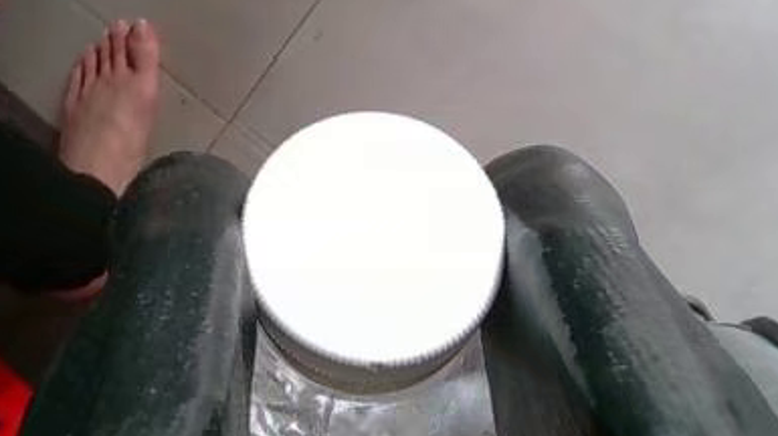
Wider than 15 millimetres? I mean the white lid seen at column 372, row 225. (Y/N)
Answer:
Y
